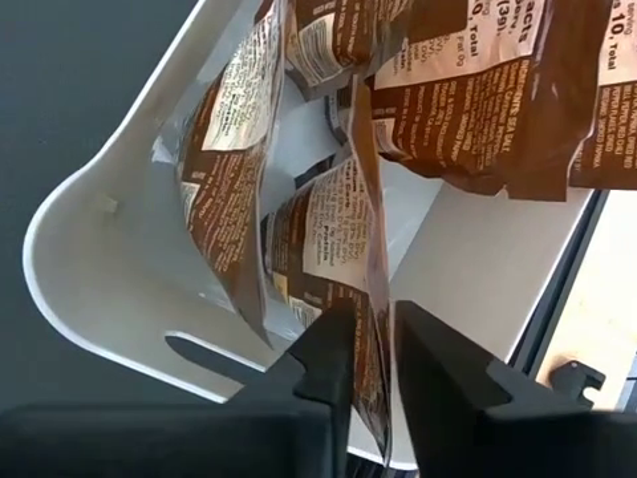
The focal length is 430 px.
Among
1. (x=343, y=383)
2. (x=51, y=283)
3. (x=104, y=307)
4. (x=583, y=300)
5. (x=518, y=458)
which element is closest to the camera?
(x=518, y=458)

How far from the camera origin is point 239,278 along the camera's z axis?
117mm

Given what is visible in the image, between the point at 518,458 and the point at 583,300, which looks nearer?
the point at 518,458

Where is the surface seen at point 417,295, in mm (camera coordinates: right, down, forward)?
(45, 25, 192)

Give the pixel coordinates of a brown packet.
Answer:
[372,312]

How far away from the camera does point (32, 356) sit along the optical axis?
16.3cm

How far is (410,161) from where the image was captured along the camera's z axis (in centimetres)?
14.2

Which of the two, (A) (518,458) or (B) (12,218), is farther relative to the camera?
(B) (12,218)

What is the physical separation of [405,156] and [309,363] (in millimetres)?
92

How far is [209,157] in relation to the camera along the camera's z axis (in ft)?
0.376

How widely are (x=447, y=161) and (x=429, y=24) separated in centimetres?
4.3

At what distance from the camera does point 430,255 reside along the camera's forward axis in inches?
7.79

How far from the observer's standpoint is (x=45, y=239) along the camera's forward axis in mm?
94

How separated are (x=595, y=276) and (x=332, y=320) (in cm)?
25.3

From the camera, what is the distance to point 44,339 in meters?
0.164

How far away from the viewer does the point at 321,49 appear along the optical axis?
12.9cm

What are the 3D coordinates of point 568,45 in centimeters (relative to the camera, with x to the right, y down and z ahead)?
(5.4, -4.2, 9.0)

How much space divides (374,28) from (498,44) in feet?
0.112
